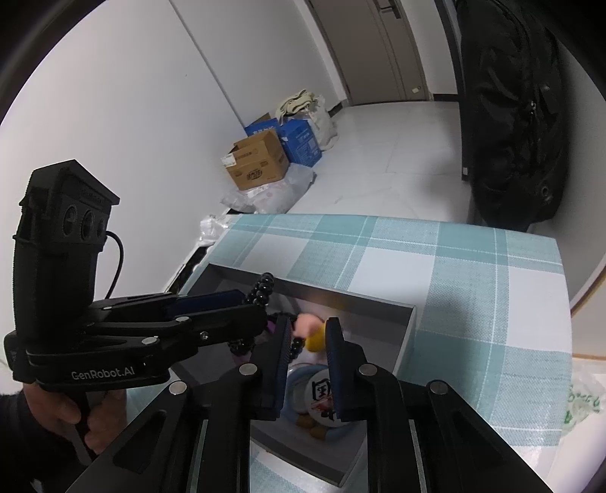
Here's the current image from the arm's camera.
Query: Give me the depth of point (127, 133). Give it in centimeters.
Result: 64.5 cm
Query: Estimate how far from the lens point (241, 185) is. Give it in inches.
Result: 43.8 in
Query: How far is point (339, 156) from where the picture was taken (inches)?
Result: 51.3 in
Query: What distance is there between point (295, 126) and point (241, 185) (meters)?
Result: 0.451 m
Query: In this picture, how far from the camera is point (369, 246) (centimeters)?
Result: 23.1 cm
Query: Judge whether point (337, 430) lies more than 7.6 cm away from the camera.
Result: yes
